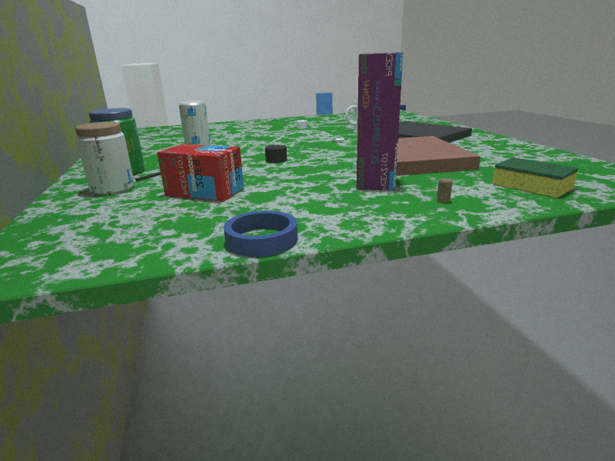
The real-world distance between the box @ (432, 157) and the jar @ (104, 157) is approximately 61.3 centimeters.
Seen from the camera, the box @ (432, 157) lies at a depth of 79.9 centimeters.
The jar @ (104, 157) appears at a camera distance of 70.1 centimeters.
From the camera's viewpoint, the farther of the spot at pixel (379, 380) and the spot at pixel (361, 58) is the spot at pixel (379, 380).
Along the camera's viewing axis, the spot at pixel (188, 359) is 131.8 centimeters out.
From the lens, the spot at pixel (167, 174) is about 69.7 centimeters away.
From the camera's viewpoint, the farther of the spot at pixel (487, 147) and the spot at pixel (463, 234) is the spot at pixel (487, 147).
